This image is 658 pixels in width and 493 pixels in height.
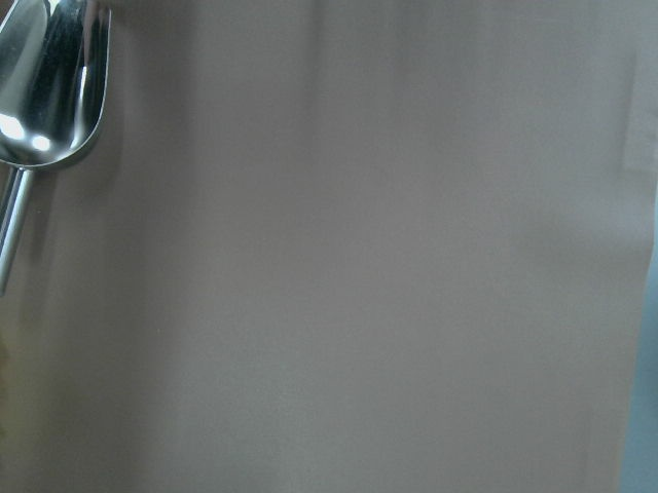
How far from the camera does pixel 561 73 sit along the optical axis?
0.400m

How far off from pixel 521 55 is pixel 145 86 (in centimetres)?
31.1

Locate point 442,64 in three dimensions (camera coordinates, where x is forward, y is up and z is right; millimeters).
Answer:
(394, 150, 93)

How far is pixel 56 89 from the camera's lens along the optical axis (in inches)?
13.93

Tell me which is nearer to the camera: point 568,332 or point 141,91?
point 141,91

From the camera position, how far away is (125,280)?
392 millimetres

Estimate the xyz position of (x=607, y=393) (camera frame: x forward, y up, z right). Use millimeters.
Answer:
(419, -132, 244)

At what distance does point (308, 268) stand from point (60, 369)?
0.732 feet

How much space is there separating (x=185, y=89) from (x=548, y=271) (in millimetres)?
340

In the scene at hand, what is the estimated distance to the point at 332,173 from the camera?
0.395 m

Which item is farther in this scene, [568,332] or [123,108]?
[568,332]

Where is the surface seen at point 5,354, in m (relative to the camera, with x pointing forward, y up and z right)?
(0.391, -0.091, -0.268)

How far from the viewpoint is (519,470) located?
0.419m

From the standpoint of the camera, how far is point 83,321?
393 millimetres

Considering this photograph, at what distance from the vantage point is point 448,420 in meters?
0.413

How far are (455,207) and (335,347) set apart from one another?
156 millimetres

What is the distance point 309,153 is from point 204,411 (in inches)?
9.25

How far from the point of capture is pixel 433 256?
0.403m

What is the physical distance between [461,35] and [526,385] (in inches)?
11.97

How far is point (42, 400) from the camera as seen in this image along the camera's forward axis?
39.5 cm
